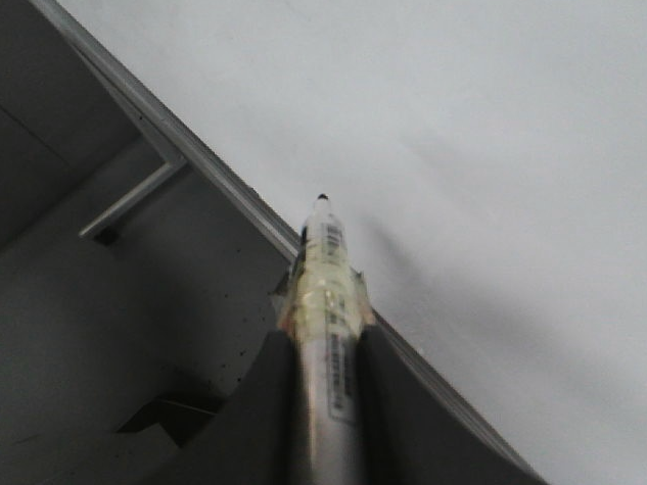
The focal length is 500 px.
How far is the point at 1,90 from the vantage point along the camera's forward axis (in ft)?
3.41

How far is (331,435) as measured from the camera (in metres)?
0.09

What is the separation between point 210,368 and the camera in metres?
1.17

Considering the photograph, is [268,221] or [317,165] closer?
[317,165]

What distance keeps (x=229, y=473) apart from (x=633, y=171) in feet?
0.57

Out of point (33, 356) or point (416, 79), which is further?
point (33, 356)

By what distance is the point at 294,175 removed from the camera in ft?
0.95

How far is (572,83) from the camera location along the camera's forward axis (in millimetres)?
180

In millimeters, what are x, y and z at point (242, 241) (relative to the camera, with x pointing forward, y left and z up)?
(1258, 203, 3)

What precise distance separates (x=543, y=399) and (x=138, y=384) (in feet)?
3.63

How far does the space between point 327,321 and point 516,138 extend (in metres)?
0.13

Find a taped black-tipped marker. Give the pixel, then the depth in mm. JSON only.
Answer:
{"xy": [325, 274], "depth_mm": 129}

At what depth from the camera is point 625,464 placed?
21.8cm

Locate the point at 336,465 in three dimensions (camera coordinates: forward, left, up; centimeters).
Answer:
(8.1, -0.2, -3.6)

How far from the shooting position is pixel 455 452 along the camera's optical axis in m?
0.07

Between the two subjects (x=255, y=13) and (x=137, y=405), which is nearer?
(x=255, y=13)

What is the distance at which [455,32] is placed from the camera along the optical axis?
202 millimetres

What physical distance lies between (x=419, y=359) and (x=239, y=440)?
215mm
